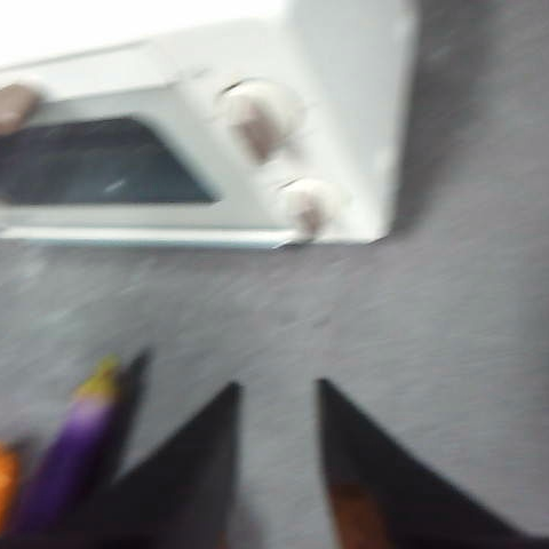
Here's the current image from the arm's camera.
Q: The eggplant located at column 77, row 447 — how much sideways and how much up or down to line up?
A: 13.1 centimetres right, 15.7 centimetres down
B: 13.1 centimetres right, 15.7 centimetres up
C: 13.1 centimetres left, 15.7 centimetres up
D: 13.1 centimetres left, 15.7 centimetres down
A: D
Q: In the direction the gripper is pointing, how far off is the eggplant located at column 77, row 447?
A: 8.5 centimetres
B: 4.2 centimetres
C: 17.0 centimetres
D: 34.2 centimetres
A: C
